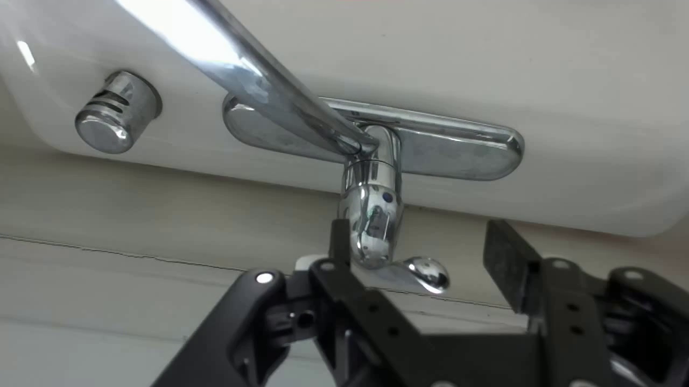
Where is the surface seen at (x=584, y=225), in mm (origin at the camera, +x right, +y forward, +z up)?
(243, 405, -31)

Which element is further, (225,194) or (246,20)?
(225,194)

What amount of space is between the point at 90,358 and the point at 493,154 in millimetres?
368

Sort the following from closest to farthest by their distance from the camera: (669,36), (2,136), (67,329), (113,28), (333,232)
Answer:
(333,232) < (669,36) < (113,28) < (67,329) < (2,136)

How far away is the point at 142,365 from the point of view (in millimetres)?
317

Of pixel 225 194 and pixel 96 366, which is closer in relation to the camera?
pixel 96 366

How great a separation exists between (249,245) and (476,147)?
0.748 ft

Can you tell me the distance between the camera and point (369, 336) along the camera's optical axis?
3.37 inches

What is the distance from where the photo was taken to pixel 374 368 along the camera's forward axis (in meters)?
0.08

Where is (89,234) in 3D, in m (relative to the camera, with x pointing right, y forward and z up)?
(-0.242, 0.372, -0.037)

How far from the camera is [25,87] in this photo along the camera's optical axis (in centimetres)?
33.4

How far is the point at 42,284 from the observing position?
345 mm

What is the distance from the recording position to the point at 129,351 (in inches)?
12.71

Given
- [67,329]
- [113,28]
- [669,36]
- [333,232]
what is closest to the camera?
[333,232]

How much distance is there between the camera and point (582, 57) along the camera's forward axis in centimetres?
28.5

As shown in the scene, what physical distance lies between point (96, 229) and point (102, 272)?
0.04 m

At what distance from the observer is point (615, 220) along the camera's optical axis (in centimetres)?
39.6

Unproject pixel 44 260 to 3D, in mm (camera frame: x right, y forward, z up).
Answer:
(-272, 356, -59)

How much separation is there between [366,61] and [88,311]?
12.29 inches

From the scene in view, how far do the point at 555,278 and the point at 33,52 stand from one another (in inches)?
15.37

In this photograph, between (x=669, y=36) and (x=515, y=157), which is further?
(x=515, y=157)

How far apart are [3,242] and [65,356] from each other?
0.13m

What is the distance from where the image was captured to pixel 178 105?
0.34 m
